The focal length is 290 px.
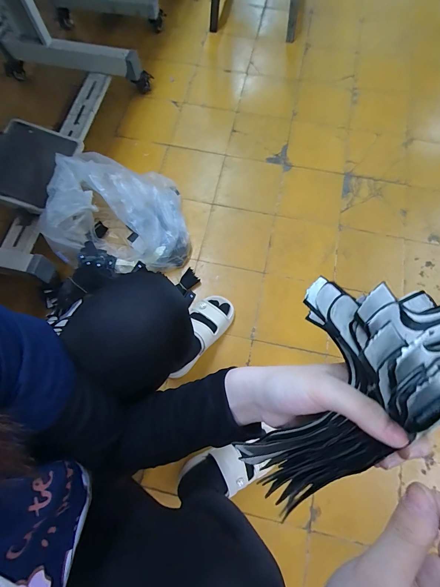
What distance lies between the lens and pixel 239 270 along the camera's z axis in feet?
2.782

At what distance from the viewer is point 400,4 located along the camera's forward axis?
115.9 cm

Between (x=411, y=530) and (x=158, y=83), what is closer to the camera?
(x=411, y=530)

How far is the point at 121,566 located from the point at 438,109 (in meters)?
1.433

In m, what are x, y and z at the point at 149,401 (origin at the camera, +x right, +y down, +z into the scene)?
(-0.080, 0.122, 0.328)

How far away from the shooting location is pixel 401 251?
0.835 meters

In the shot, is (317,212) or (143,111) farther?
(143,111)

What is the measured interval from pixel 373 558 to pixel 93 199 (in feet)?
2.849

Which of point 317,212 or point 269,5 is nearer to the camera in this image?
point 317,212

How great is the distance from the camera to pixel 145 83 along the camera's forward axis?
982 millimetres

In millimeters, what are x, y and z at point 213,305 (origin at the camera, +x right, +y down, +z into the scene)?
(-17, 31, 770)

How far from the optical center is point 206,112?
1.003m

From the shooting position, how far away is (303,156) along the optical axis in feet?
3.101

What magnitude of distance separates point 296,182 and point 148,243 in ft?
1.670

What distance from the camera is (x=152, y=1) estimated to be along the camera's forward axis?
1.008 meters

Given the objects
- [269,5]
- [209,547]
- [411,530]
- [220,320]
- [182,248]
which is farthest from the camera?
[269,5]

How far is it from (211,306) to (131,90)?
31.46 inches

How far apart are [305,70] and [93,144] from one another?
773mm

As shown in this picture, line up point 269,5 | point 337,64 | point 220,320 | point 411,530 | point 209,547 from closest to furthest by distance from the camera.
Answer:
point 411,530
point 209,547
point 220,320
point 337,64
point 269,5

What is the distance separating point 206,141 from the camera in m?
1.038

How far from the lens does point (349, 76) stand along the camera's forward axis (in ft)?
3.384

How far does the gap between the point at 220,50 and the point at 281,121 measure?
1.310 ft

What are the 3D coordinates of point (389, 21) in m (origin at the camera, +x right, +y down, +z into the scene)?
(0.666, -1.066, 1.139)
